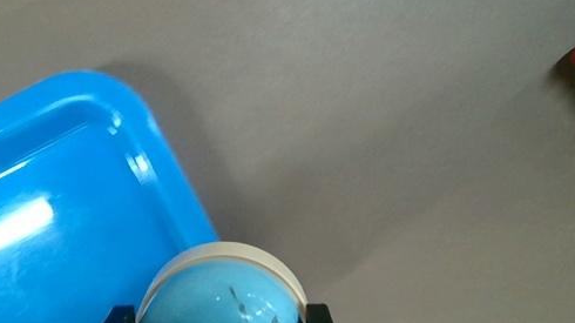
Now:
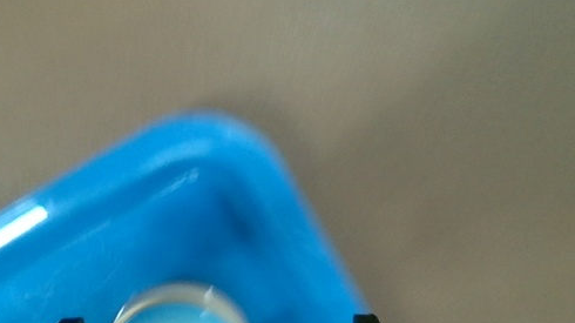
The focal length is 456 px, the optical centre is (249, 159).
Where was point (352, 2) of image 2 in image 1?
out of view
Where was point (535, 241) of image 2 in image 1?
[389, 184]
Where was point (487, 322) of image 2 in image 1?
[347, 253]
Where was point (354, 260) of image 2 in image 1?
[231, 194]
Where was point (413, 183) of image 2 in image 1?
[282, 130]
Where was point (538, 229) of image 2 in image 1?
[391, 174]
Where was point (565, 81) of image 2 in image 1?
[415, 47]
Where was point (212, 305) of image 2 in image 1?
moved
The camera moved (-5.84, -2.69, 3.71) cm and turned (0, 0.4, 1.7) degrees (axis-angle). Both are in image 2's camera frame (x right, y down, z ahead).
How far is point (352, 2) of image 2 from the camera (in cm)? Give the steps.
Match in image 1: out of view, so can't triangulate
Depth by eye ≈ 19.7 cm
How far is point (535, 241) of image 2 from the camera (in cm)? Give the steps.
Match in image 1: (389, 184)
Lens distortion: small
With the camera's turn undone = (389, 184) rotated by (0, -0.4, -1.7) degrees = (386, 180)
Disparity in x = 386 - 535 = -149 px
Pixels from centre = 386 - 249 = 137 px
Depth = (focal length × move right - pixels from centre × move ahead) / disparity = (456 × (-5.84) - 137 × 3.71) / (-149) = (-2663.04 - 508.27) / (-149) = -3171.31 / (-149) = 21.3 cm
